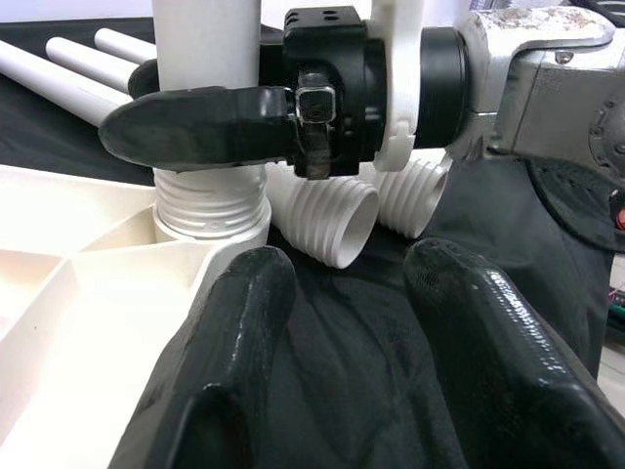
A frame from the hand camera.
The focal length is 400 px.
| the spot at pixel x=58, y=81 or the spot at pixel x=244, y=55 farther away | spot at pixel x=58, y=81 |
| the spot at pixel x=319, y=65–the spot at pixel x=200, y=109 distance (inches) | 1.6 |
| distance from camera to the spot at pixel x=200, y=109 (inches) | 4.9 |
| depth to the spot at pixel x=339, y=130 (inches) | 5.3 |
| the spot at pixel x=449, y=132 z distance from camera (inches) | 6.0 |
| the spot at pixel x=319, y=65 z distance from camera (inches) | 5.1 |
